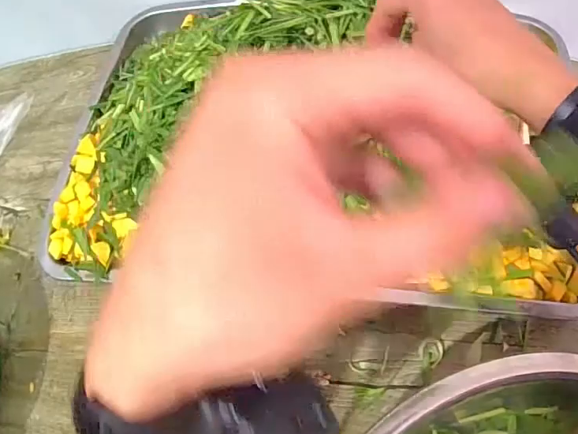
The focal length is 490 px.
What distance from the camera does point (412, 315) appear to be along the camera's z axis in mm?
373

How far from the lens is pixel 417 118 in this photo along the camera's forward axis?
123mm

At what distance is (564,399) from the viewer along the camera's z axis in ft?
1.127

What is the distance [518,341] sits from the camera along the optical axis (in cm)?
35.4

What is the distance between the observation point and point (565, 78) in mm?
228

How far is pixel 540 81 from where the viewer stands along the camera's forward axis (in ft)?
0.754
